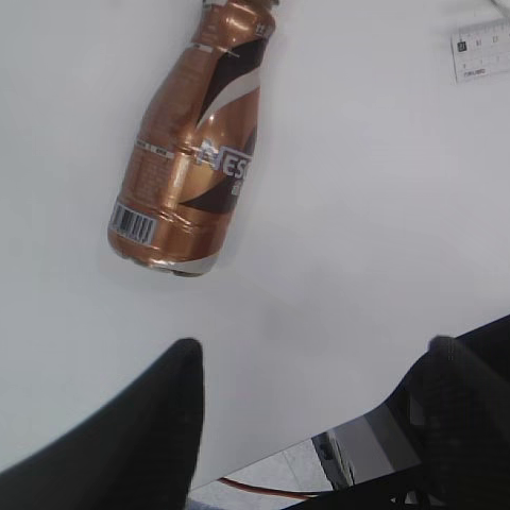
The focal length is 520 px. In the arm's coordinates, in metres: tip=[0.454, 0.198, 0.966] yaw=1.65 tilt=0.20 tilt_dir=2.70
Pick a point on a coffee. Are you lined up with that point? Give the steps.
Coffee: at (192, 159)
Where the gripper would land: (278, 227)
Gap right in the image ≈ -0.042 m
Gap up in the image ≈ 0.043 m
Image right, in the arm's axes = (cos(yaw), sin(yaw)) = (cos(1.65), sin(1.65)) = (-0.079, 0.997)
Image up, in the arm's axes = (-sin(yaw), cos(yaw)) = (-0.997, -0.079)
Move = gap right × image right + gap up × image up = -0.042 × (-0.079, 0.997) + 0.043 × (-0.997, -0.079) = (-0.040, -0.045) m
Goal = tip + move = (0.454, 0.198) + (-0.040, -0.045) = (0.414, 0.153) m
Length of the move = √((-0.040)² + (-0.045)²) = 0.060 m
Lined up (within 0.02 m)? 0.060 ≥ 0.02, so no
